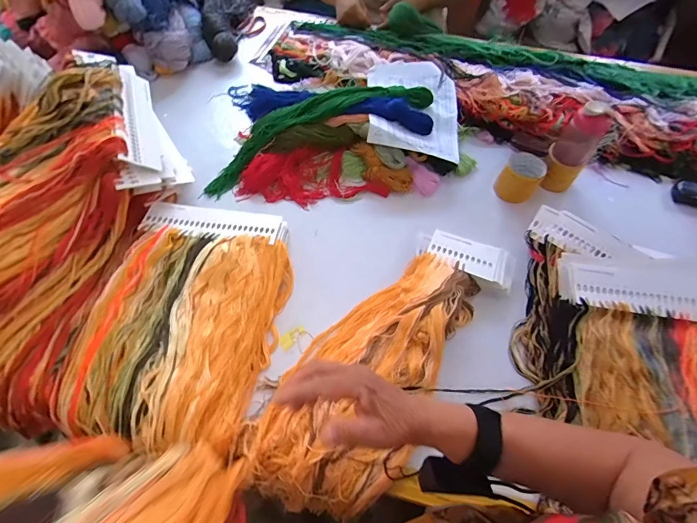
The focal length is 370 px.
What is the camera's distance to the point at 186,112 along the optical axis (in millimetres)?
956

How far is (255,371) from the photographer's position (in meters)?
0.631

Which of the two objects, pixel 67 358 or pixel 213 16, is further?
pixel 213 16

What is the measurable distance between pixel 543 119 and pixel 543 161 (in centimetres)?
19.4

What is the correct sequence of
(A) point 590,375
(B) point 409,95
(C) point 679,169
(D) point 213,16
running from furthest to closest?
(D) point 213,16, (C) point 679,169, (B) point 409,95, (A) point 590,375

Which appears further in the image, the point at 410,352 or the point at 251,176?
the point at 251,176

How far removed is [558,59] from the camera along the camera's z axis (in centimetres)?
105.0

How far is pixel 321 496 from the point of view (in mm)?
546

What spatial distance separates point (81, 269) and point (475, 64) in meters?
1.073

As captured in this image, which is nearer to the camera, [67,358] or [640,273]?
[67,358]

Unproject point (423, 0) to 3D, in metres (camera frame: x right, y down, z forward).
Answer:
(0.243, -0.850, 1.207)

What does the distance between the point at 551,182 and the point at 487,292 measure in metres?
0.341

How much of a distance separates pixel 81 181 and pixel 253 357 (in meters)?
0.431

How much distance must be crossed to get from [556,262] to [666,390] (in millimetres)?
253

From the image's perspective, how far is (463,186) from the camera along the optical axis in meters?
0.872

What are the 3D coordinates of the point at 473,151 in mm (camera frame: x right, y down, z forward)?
(295, -261, 880)

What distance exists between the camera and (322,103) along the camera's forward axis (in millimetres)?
852

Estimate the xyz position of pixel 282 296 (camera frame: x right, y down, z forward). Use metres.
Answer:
(-0.127, 0.067, 0.715)

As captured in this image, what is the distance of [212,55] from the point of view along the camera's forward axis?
3.528 feet

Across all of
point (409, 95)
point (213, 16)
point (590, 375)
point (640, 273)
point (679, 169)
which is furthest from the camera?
point (213, 16)

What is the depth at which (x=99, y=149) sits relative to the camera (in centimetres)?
65.2

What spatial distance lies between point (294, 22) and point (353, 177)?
0.654 metres

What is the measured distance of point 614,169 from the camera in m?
0.904
